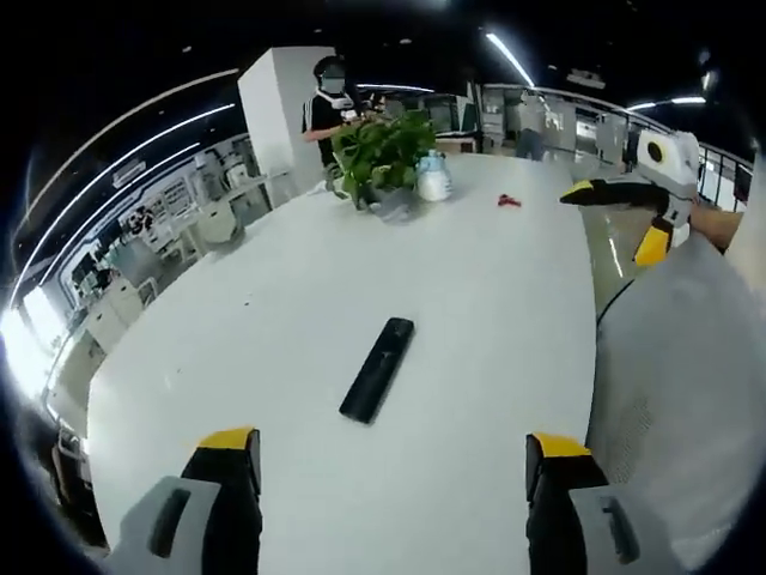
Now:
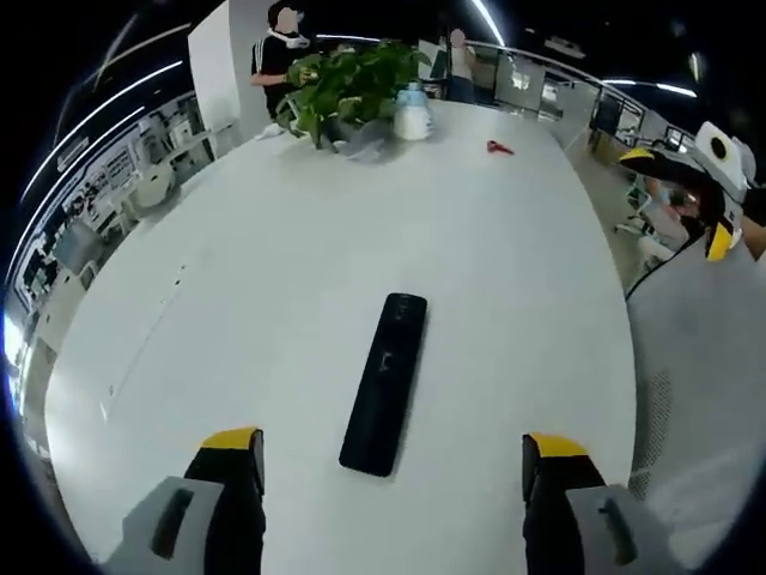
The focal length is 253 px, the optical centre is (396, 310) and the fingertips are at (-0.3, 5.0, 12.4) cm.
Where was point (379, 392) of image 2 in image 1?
[374, 375]
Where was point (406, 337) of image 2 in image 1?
[397, 345]
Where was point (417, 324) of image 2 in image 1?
[405, 337]
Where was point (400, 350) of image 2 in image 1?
[395, 351]
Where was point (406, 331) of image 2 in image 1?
[398, 341]
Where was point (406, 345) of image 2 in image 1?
[395, 349]
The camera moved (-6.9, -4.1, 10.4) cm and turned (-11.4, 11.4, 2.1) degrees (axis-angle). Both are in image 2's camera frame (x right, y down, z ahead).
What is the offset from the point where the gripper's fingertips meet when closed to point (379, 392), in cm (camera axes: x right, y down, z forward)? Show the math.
Same point in image 1: (374, 375)
Lens distortion: small
Corrected for the turn = (374, 375) rotated by (11.4, -11.4, -2.1) degrees = (325, 326)
Disparity in y = 326 - 392 = -66 px
Pixels from centre = 326 - 310 = 16 px
Depth = (focal length * move down - pixels from centre * move ahead) / disparity = (253 * (-4.1) - 16 * 10.4) / (-66) = (-1037.3 - 166.4) / (-66) = -1203.7 / (-66) = 18.2 cm
Right of the camera ~ -1.2 cm
Down from the camera ~ 6.2 cm
Offset = (right, down, depth) - fingertips = (-1.2, 6.2, 18.2) - (-0.3, 5.0, 12.4) = (-0.9, 1.2, 5.8) cm
Between the fingers? no
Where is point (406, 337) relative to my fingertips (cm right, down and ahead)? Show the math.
Same point in image 1: (397, 345)
Lens distortion: small
Corrected for the turn = (397, 345) rotated by (11.4, -11.4, -2.1) degrees = (346, 295)
Disparity in x = 346 - 406 = -60 px
Pixels from centre = 346 - 396 = -50 px
Depth = (focal length * move right - pixels from centre * move ahead) / disparity = (253 * (-6.9) - (-50) * 10.4) / (-60) = (-1745.7 - (-520)) / (-60) = -1225.7 / (-60) = 20.4 cm
Right of the camera = (x - centre x) * depth / focal length = (406 - 396) * 20.4 / 253 = 0.8 cm
Down from the camera = (y - centre y) * depth / focal length = (337 - 310) * 20.4 / 253 = 2.2 cm
Offset = (right, down, depth) - fingertips = (0.8, 2.2, 20.4) - (-0.3, 5.0, 12.4) = (1.1, -2.8, 8.0) cm
Between the fingers? no
